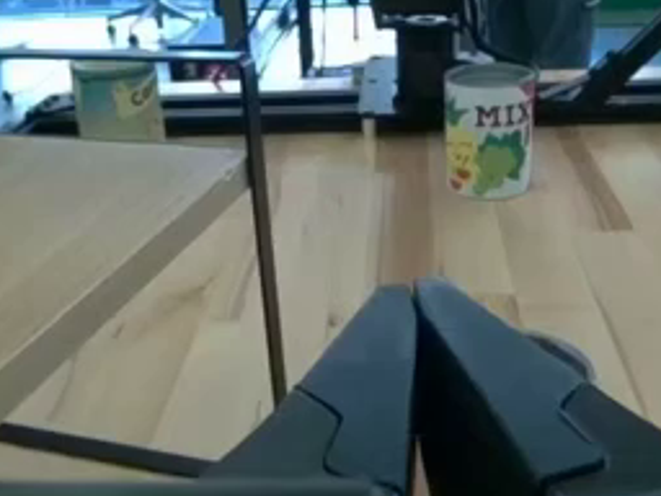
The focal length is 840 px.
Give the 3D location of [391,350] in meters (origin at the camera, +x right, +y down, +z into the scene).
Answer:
(0.006, 0.010, 0.083)

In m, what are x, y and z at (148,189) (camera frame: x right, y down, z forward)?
(-0.057, -0.018, 0.260)

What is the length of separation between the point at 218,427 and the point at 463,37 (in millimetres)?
465

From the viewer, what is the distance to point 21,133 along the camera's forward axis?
760 mm

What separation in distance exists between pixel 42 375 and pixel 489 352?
0.132 m

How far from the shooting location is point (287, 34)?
301.7cm

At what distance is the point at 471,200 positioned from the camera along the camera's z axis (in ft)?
1.965

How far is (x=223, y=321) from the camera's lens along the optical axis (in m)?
0.471

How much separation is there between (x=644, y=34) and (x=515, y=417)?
70.7cm

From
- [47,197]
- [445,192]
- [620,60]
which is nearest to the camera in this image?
[47,197]

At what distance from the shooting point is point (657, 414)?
0.379 meters

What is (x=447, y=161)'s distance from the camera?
0.672 metres

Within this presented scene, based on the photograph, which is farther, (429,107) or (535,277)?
(429,107)

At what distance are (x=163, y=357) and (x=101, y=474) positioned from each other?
87 mm

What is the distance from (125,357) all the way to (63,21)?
3702 millimetres

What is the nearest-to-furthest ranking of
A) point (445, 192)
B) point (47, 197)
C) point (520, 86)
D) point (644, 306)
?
point (47, 197), point (644, 306), point (520, 86), point (445, 192)

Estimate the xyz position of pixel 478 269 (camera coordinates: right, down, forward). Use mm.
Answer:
(89, 12, 507)

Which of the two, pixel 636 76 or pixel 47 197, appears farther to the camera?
pixel 636 76

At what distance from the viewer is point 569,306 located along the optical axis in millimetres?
465

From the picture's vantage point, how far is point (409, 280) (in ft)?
1.648

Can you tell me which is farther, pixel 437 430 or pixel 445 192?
pixel 445 192

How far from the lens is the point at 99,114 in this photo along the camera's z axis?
630mm

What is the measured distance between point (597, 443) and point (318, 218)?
0.523 metres
